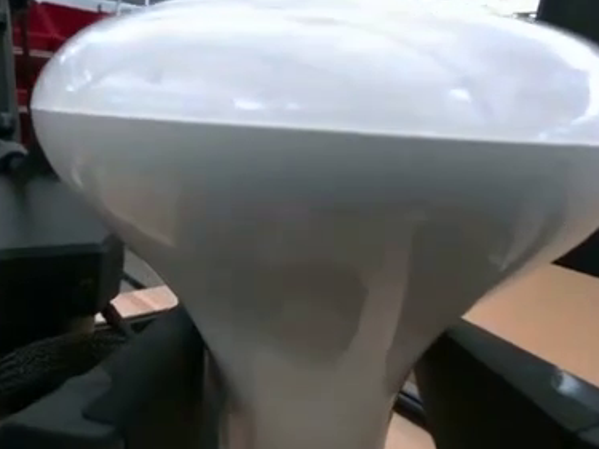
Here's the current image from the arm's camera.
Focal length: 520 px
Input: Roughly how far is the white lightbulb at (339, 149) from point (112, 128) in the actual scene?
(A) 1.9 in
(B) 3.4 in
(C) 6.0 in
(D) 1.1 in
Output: D
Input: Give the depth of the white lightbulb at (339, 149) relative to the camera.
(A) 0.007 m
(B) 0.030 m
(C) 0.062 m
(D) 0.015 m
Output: C
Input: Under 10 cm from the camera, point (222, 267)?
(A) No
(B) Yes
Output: B
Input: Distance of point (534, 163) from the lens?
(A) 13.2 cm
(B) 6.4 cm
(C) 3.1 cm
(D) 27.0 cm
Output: B
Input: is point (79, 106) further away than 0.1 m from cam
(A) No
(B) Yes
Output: A
